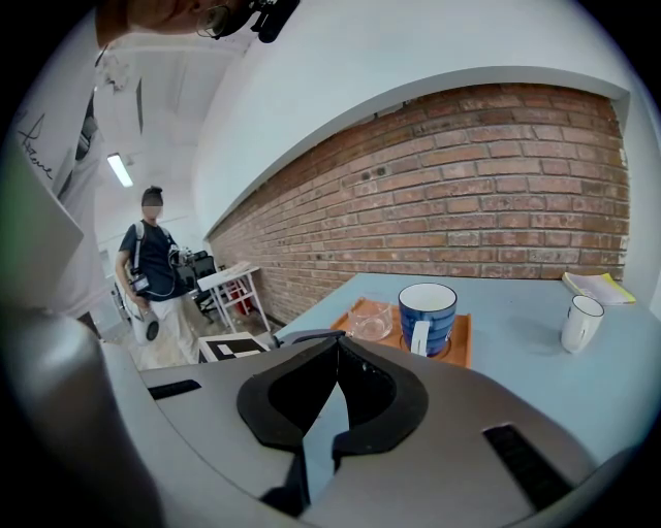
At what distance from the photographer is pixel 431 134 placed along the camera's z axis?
0.397 meters

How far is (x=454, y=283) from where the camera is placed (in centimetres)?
47.3

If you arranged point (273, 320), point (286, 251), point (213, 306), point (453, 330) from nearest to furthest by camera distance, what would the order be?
point (453, 330) → point (286, 251) → point (273, 320) → point (213, 306)

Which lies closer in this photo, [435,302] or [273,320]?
[435,302]

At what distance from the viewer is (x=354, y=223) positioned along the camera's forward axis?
70.5 centimetres

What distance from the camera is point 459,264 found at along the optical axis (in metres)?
0.488

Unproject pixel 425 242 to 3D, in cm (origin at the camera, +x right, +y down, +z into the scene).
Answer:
(33.1, -7.6, 54.6)

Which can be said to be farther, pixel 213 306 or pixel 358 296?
pixel 213 306

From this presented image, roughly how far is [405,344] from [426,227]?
18.14 inches

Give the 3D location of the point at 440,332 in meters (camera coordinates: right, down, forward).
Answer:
(0.124, 0.084, 0.159)

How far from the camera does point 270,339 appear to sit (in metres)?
0.150

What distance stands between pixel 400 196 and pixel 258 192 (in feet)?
3.587

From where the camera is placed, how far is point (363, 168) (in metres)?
0.592

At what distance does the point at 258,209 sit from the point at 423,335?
1.401m

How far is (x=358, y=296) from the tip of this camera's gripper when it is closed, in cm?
45.8

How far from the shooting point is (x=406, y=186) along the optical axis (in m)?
0.519

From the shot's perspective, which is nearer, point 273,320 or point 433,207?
point 433,207

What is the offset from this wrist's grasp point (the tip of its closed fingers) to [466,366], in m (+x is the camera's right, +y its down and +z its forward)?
(0.175, 0.083, 0.040)

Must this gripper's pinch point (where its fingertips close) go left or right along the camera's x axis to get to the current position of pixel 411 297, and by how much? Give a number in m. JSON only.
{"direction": "right", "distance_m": 0.110}

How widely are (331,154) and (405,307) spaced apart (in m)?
0.749

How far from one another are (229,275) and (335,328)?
1576 mm

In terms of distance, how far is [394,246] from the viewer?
0.629m

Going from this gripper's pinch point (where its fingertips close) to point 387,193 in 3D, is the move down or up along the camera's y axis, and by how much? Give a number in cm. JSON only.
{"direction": "up", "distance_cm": 32.7}

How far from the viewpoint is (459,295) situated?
40.4 cm

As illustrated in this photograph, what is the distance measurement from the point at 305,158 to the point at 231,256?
6.703 ft

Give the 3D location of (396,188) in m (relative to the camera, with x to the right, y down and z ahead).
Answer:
(0.223, -0.286, 0.544)

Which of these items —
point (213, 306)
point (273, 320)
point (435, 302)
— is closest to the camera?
point (435, 302)
